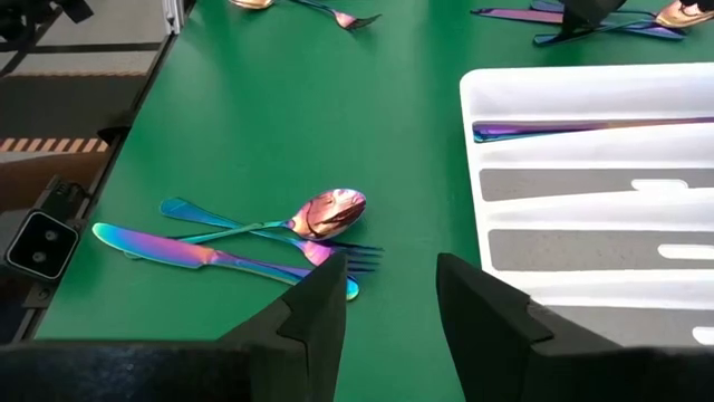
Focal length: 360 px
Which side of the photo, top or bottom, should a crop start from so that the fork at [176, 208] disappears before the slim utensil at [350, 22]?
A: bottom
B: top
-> A
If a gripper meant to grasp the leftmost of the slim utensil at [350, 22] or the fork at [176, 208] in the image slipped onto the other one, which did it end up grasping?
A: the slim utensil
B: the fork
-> A
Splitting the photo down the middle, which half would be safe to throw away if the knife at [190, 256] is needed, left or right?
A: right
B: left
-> A
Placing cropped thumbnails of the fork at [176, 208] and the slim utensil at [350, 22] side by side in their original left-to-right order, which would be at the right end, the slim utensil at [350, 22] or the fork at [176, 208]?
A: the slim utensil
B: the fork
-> A
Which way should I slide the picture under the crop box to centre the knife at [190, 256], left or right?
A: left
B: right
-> B
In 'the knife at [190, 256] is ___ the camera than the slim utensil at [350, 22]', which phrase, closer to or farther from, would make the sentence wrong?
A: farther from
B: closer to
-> A
